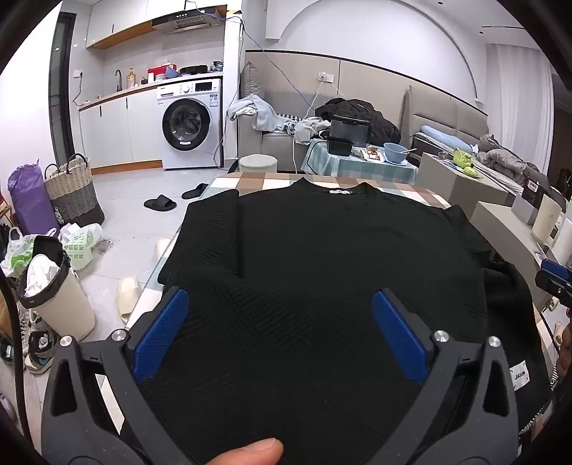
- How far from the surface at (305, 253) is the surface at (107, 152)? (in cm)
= 295.9
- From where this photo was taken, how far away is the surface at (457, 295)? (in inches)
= 13.1
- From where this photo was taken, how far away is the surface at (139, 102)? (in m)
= 1.831
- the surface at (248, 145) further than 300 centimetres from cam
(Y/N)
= N.
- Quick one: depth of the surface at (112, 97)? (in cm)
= 173.4
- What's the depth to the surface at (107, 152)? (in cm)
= 208.1
